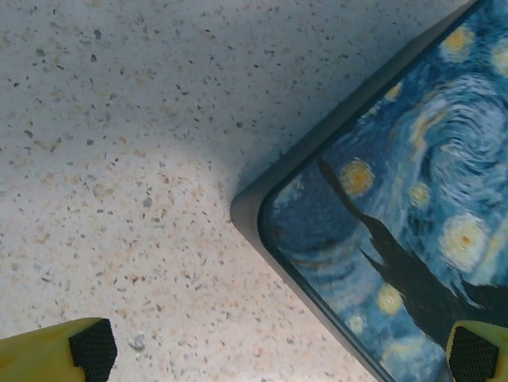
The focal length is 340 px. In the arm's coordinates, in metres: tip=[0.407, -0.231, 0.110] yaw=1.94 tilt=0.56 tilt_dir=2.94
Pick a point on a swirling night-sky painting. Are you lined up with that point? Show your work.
Swirling night-sky painting: at (417, 224)
Where the gripper would land: (221, 274)
Offset right in the image ≈ 0.061 m
Offset up in the image ≈ 0.030 m
Image right, in the arm's axes = (cos(yaw), sin(yaw)) = (cos(1.94), sin(1.94)) = (-0.361, 0.933)
Image up, in the arm's axes = (-sin(yaw), cos(yaw)) = (-0.933, -0.361)
Move = offset right × image right + offset up × image up = 0.061 × (-0.361, 0.933) + 0.030 × (-0.933, -0.361) = (-0.050, 0.046) m
Target = tip + move = (0.407, -0.231) + (-0.050, 0.046) = (0.357, -0.185) m
Length of the move = √((-0.050)² + 0.046²) = 0.068 m
Lined up (within 0.02 m)? 0.068 ≥ 0.02, so no
